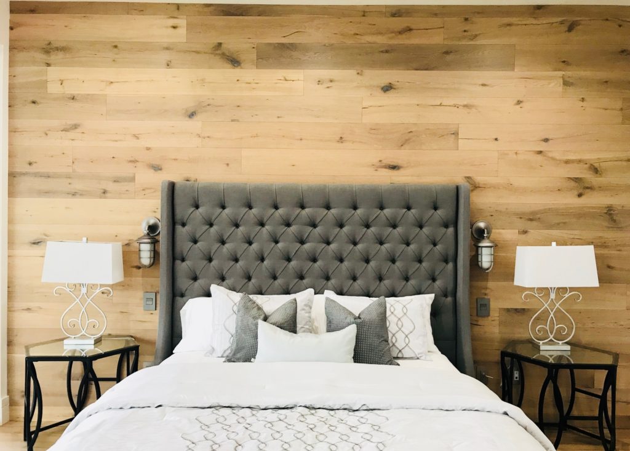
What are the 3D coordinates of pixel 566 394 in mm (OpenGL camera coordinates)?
(1543, -1035, -3059)

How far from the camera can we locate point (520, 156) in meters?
3.06

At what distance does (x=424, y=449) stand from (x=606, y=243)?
2.18 m

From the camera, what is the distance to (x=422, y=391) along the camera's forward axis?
1971mm

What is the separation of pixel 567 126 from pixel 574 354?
53.6 inches

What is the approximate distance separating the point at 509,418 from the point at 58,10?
3342 millimetres

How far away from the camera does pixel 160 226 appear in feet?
9.67

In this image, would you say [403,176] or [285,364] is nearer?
[285,364]

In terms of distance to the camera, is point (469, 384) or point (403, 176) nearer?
point (469, 384)

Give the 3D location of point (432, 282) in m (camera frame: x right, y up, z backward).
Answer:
(0.70, -0.33, -2.95)

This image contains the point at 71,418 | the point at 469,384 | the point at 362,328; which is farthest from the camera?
the point at 71,418

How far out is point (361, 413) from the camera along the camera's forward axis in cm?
181

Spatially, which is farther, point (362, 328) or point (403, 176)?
point (403, 176)

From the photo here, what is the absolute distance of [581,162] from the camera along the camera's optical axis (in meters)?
3.05

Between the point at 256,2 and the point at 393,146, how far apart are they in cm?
123

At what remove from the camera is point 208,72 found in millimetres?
3086

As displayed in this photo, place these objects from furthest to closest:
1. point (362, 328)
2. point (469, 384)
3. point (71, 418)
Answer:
1. point (71, 418)
2. point (362, 328)
3. point (469, 384)

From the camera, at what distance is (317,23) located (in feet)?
10.1

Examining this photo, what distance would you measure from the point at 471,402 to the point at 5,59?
3.24 metres

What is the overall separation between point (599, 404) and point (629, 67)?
6.65 ft

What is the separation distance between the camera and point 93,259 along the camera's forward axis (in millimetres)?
2791

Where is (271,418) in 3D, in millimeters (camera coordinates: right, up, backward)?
(-152, -676, -1744)

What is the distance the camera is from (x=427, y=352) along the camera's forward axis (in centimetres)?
270
